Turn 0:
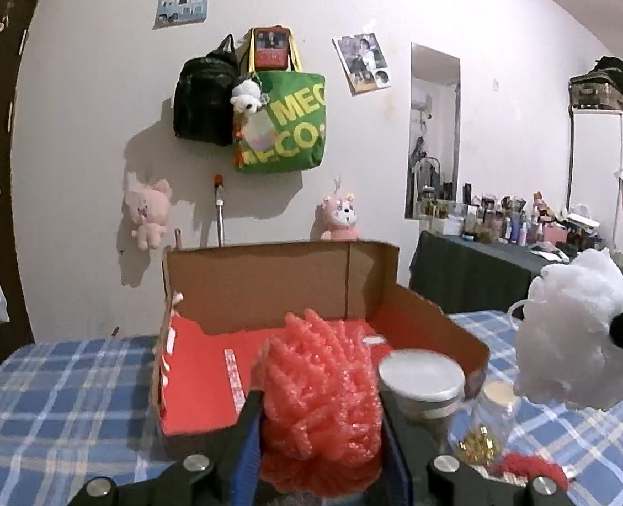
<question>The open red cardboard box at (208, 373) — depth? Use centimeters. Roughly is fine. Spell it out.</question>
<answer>thirty-nine centimetres</answer>
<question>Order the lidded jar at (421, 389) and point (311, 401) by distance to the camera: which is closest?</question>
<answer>point (311, 401)</answer>
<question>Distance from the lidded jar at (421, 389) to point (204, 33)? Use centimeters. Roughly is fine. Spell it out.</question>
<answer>one hundred forty-four centimetres</answer>
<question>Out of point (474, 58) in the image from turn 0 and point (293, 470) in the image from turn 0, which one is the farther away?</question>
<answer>point (474, 58) in the image from turn 0</answer>
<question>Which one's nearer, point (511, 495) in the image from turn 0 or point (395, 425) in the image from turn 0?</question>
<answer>point (511, 495) in the image from turn 0</answer>
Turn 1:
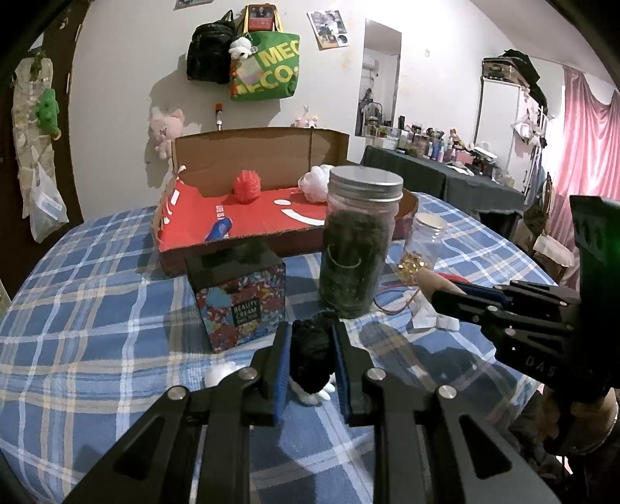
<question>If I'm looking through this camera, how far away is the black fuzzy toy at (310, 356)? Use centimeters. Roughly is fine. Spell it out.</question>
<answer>ten centimetres</answer>
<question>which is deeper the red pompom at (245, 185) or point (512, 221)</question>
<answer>point (512, 221)</answer>
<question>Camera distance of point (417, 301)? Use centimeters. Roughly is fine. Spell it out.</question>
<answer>twenty-three centimetres</answer>
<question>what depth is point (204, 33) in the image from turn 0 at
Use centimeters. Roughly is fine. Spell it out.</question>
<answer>one hundred eleven centimetres</answer>
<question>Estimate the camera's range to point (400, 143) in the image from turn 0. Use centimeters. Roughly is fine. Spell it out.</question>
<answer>one hundred forty-three centimetres</answer>
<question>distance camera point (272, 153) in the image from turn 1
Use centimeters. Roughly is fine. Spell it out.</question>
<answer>forty-four centimetres</answer>
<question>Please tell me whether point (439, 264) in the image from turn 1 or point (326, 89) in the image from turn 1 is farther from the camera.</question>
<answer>point (326, 89) in the image from turn 1</answer>
